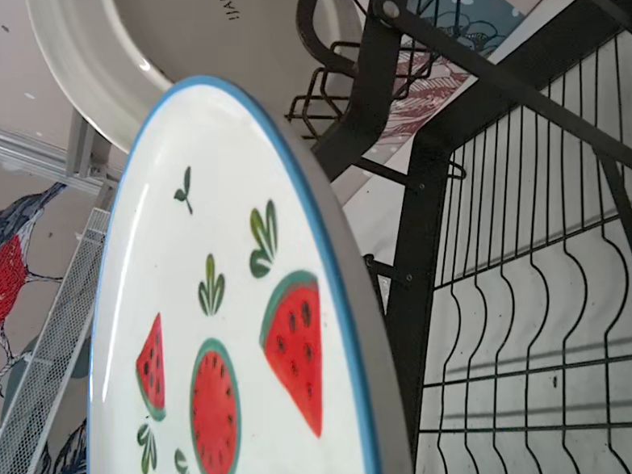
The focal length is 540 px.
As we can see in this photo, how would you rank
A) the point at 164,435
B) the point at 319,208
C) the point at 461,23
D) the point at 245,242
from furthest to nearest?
the point at 461,23 → the point at 164,435 → the point at 245,242 → the point at 319,208

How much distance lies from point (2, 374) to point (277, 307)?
858mm

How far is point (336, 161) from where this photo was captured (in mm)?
228

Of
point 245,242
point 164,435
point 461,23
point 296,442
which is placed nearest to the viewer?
point 296,442

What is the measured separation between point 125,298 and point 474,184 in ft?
1.234

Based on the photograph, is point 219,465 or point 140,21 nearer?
point 219,465

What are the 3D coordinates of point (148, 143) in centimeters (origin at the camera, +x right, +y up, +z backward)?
(-5.8, 3.2, -20.7)

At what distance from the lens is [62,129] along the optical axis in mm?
938

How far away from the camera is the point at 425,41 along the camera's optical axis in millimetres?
233

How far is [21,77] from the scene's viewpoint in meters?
0.856

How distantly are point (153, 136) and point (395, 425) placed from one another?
0.148 meters

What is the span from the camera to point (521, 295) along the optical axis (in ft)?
1.366

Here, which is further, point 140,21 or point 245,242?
point 140,21

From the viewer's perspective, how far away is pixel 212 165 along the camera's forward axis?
6.88 inches

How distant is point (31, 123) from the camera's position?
93.3cm

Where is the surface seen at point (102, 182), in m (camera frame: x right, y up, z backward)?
(-0.350, 0.089, -0.985)

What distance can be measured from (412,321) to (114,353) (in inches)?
12.04

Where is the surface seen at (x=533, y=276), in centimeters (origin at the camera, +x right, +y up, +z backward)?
(17.3, -2.9, -40.8)

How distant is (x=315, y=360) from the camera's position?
12.1 cm

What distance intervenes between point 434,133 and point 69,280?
1.947 ft

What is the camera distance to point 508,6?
1.972ft

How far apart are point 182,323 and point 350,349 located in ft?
0.394
